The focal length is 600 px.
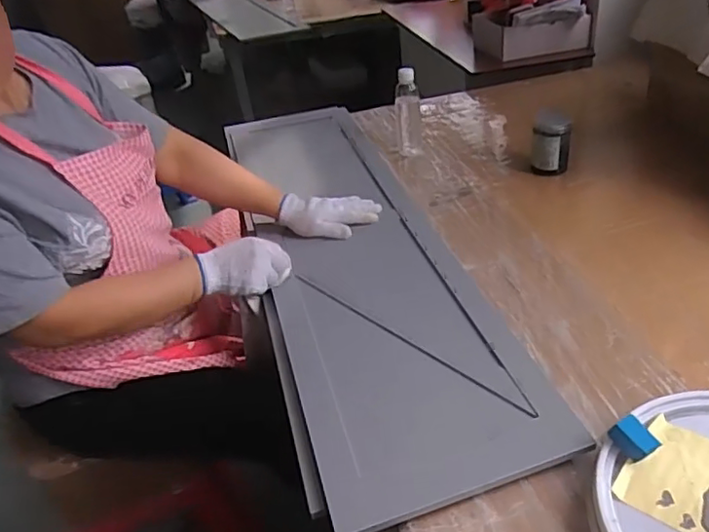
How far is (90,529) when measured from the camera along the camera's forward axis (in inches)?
48.71

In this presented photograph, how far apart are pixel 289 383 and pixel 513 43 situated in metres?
1.43

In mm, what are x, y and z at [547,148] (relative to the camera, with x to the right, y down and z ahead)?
(409, -249, 1228)

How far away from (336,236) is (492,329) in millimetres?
379

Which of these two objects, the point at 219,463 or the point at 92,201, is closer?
the point at 92,201

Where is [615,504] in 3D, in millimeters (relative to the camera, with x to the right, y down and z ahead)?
(264, 241, 570)

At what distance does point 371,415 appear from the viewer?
0.73 meters

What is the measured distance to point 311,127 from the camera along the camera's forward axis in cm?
156.1

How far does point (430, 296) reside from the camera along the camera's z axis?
3.028ft

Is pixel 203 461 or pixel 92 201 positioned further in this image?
pixel 203 461

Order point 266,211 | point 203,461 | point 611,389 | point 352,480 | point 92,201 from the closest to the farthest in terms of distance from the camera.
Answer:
point 352,480
point 611,389
point 92,201
point 266,211
point 203,461

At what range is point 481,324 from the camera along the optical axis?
839mm

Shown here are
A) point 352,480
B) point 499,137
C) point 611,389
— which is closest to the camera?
point 352,480

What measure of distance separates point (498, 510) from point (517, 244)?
535 millimetres

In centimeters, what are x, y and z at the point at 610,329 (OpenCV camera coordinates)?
(37.0, 9.2, 82.3)

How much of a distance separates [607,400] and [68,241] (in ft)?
2.37

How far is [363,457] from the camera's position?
0.68 m

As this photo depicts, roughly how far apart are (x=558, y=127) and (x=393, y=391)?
728mm

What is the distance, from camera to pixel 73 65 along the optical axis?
3.025 ft

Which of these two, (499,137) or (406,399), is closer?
(406,399)

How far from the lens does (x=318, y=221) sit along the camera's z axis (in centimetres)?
108.8

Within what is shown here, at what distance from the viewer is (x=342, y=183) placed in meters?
1.26

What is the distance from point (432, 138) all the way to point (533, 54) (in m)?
0.61
